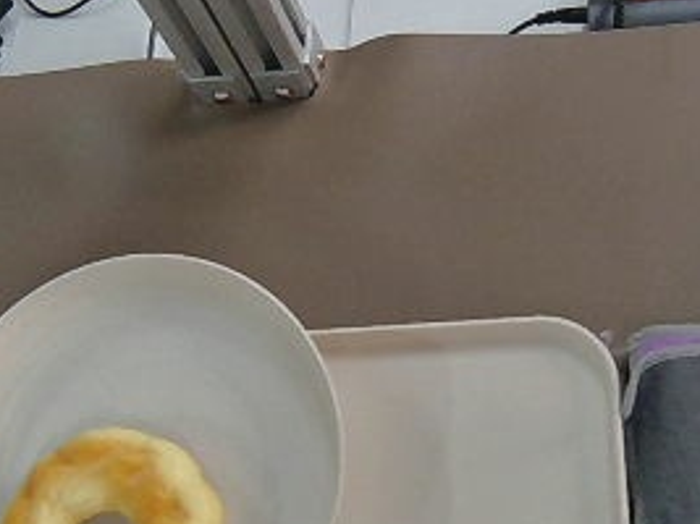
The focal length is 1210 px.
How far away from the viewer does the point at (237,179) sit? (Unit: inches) About 24.4 inches.
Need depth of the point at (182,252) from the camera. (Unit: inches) About 24.0 inches.
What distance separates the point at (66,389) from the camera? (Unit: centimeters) About 57.8 centimeters.
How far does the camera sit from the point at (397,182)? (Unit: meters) About 0.596 meters.
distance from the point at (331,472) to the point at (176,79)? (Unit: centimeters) About 24.5 centimeters.
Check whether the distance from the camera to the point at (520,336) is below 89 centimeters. Yep.
